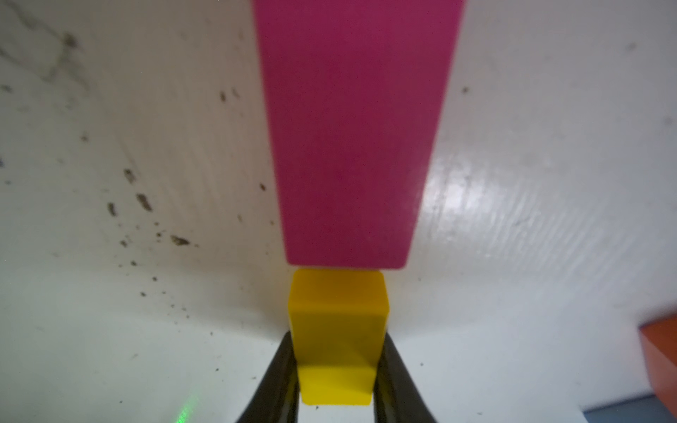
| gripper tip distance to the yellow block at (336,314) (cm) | 3.7 |
